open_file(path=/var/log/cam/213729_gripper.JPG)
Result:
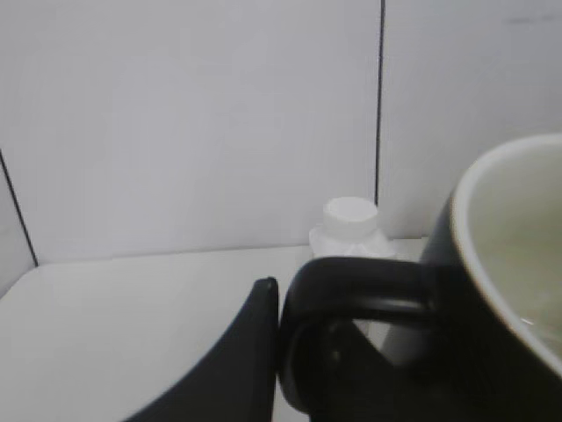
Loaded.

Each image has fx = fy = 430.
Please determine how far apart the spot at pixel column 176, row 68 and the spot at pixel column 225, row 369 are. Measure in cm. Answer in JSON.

{"estimate_cm": 38.6}

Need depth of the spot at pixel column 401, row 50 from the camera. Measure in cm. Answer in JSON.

{"estimate_cm": 41.6}

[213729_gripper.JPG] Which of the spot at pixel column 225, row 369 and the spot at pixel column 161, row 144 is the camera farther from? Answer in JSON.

{"estimate": "spot at pixel column 161, row 144"}

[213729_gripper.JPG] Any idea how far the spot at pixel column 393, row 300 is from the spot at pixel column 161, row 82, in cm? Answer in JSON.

{"estimate_cm": 38.5}

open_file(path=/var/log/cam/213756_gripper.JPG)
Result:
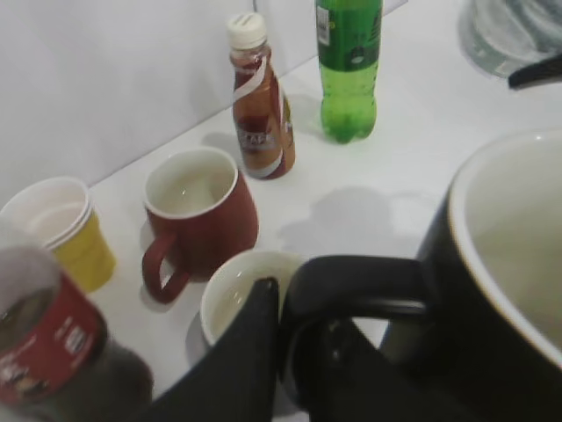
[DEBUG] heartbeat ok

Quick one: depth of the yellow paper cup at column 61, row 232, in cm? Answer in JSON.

{"estimate_cm": 33.1}

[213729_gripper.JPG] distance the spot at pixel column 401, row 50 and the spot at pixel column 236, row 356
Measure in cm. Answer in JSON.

{"estimate_cm": 39.6}

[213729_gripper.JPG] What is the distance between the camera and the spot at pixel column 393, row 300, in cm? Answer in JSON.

{"estimate_cm": 9.0}

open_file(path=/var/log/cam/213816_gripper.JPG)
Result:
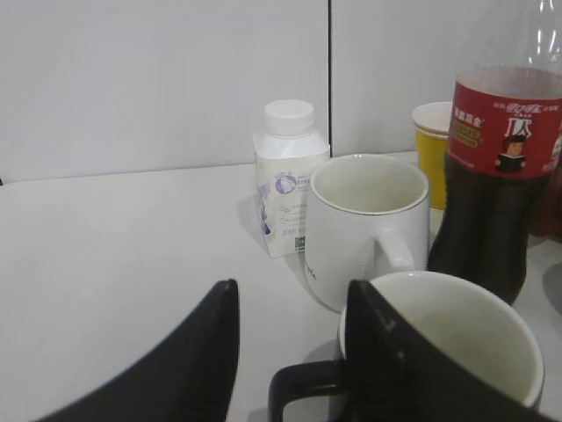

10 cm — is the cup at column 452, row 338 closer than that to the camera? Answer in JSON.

{"estimate": false}

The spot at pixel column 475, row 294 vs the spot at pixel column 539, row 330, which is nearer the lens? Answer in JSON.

{"estimate": "spot at pixel column 475, row 294"}

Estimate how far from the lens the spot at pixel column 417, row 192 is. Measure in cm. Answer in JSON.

{"estimate_cm": 28.4}

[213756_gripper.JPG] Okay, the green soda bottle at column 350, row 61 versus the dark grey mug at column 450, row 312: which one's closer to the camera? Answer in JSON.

{"estimate": "dark grey mug"}

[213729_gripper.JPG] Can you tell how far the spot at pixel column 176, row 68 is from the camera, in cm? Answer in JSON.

{"estimate_cm": 41.7}

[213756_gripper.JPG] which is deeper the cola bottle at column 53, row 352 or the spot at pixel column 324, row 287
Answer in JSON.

{"estimate": "cola bottle at column 53, row 352"}

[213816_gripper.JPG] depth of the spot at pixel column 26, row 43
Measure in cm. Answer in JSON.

{"estimate_cm": 43.9}

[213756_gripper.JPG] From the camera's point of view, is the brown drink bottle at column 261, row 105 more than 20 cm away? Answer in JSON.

{"estimate": true}

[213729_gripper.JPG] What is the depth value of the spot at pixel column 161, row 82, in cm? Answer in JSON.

{"estimate_cm": 42.3}

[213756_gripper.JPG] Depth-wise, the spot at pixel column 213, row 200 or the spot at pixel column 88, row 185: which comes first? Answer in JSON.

{"estimate": "spot at pixel column 213, row 200"}

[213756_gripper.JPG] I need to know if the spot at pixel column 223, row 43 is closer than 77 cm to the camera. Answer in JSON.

{"estimate": true}

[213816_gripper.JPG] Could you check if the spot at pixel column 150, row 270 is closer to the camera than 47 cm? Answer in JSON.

{"estimate": true}

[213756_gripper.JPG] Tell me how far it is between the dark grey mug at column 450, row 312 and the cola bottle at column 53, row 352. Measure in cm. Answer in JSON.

{"estimate_cm": 18.7}

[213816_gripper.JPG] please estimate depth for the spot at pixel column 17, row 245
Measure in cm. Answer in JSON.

{"estimate_cm": 39.8}

